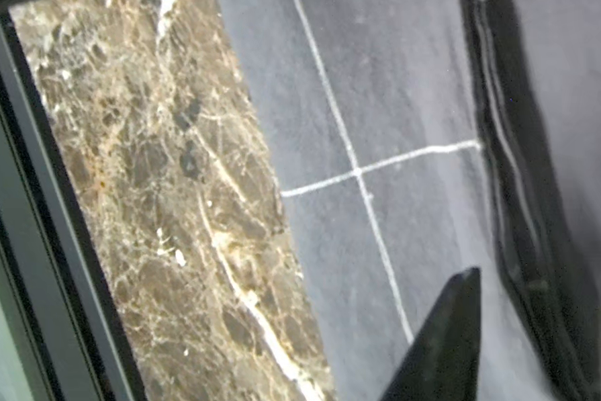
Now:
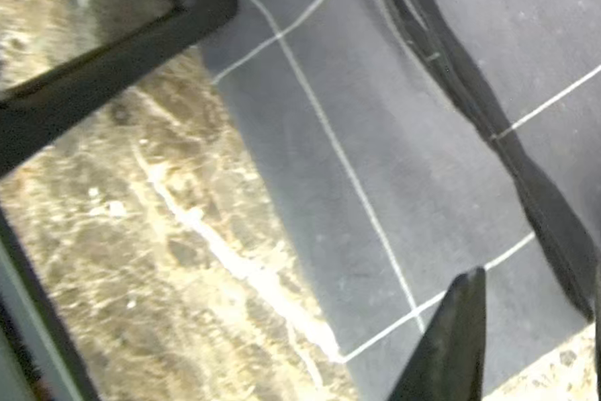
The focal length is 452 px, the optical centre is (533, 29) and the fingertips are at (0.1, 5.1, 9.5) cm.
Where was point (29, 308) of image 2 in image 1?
[96, 300]
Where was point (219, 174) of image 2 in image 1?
[280, 269]
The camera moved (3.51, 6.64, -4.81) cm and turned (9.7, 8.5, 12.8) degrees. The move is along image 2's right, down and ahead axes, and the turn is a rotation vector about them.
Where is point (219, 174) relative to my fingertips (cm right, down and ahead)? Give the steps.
Match in image 1: (280, 269)
Lens distortion: small
With the camera's turn undone = (280, 269) rotated by (-9.7, -8.5, -12.8) degrees = (227, 484)
Disparity in y = 484 - 174 = 310 px
Pixels from centre = 484 - 29 = 455 px
Depth = (focal length * move down - pixels from centre * move ahead) / disparity = (452 * 6.64 - 455 * (-4.81)) / 310 = (3001.28 - (-2188.55)) / 310 = 5189.83 / 310 = 16.7 cm
Right of the camera: about -11.6 cm
Down from the camera: about 5.0 cm
Offset = (right, down, depth) - fingertips = (-11.6, 5.0, 16.7) - (0.1, 5.1, 9.5) = (-11.7, -0.1, 7.2) cm
Is that point where the fingertips would close? no
